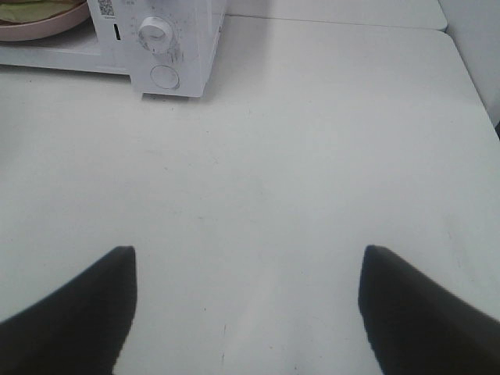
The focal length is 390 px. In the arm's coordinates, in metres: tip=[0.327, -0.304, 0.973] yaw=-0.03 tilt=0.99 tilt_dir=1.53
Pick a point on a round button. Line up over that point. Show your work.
Round button: pixel (164, 76)
Where the gripper would land: below the image
Offset right in the image ≈ -0.097 m
Offset up in the image ≈ 0.345 m
Image right, in the arm's axes = (cos(yaw), sin(yaw)) = (cos(-0.03), sin(-0.03)) = (1.000, -0.030)
Image up, in the arm's axes = (-sin(yaw), cos(yaw)) = (0.030, 1.000)
Move = offset right × image right + offset up × image up = -0.097 × (1.000, -0.030) + 0.345 × (0.030, 1.000) = (-0.087, 0.348) m
New position = tip + move = (0.327, -0.304) + (-0.087, 0.348) = (0.240, 0.044) m
Distance to move = √((-0.087)² + 0.348²) = 0.359 m
Lined up before moving (within 0.02 m)? 0.359 ≥ 0.02, so no
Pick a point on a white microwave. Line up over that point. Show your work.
White microwave: pixel (160, 42)
Where the gripper would land: below the image
Offset right in the image ≈ -0.092 m
Offset up in the image ≈ 0.332 m
Image right, in the arm's axes = (cos(yaw), sin(yaw)) = (cos(-0.03), sin(-0.03)) = (1.000, -0.030)
Image up, in the arm's axes = (-sin(yaw), cos(yaw)) = (0.030, 1.000)
Move = offset right × image right + offset up × image up = -0.092 × (1.000, -0.030) + 0.332 × (0.030, 1.000) = (-0.082, 0.335) m
New position = tip + move = (0.327, -0.304) + (-0.082, 0.335) = (0.245, 0.031) m
Distance to move = √((-0.082)² + 0.335²) = 0.345 m
Lined up before moving (within 0.02 m)? 0.345 ≥ 0.02, so no
